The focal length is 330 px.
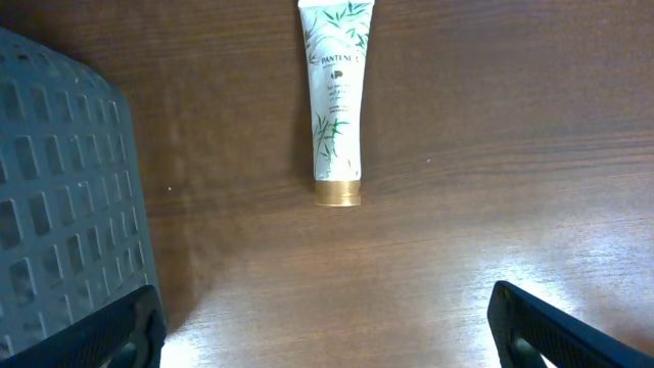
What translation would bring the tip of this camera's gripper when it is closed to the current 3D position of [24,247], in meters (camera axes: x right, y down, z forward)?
(-0.181, 0.004, 0.101)

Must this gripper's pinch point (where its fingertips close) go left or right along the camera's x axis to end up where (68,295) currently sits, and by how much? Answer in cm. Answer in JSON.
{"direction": "left", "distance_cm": 18.0}

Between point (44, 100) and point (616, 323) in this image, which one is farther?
point (616, 323)

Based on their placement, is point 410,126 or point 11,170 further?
point 410,126

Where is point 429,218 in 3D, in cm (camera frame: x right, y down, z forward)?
(11.8, 3.9, 38.7)

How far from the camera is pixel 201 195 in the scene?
38.1 centimetres

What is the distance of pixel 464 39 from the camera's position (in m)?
0.357

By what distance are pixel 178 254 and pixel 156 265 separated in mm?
30

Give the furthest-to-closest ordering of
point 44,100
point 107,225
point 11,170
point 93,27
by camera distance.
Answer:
point 93,27, point 107,225, point 44,100, point 11,170

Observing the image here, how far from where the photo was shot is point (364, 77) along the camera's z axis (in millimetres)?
362

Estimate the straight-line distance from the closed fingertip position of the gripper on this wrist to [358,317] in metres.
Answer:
0.338

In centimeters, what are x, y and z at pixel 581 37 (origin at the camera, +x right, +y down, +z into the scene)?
(27.6, -16.0, 35.7)

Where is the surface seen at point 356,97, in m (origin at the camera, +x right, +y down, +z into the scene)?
(0.028, -0.087, 0.331)

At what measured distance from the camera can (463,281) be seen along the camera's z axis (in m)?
0.400

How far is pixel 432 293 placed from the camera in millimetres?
402

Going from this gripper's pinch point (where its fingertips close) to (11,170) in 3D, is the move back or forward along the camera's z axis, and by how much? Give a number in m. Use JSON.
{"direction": "forward", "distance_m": 0.098}

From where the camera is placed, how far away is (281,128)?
0.370m

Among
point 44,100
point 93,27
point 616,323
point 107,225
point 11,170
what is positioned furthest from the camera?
point 616,323

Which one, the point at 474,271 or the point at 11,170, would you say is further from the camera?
the point at 474,271

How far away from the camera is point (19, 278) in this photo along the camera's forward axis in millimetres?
190

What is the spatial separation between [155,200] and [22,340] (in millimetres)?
206

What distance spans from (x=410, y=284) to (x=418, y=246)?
48 millimetres

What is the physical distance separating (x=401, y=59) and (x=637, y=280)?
0.392 m

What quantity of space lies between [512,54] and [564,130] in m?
0.105

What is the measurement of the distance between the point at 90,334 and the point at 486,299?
42.8cm

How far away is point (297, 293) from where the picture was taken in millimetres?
400

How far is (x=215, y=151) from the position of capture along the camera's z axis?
14.69 inches
